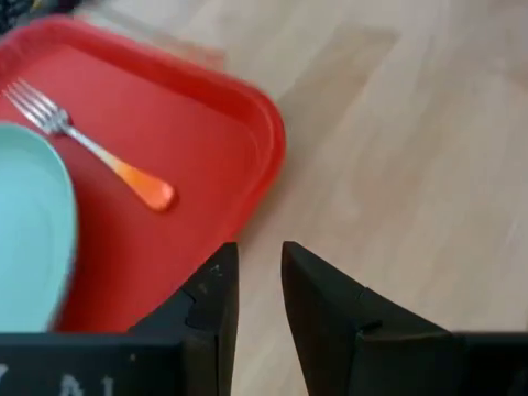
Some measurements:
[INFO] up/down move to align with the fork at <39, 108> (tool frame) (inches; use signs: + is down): -1
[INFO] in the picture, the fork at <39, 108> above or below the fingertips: above
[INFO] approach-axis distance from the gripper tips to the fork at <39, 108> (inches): 10
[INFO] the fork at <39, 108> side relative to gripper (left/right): left
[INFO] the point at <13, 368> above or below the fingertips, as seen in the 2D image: below
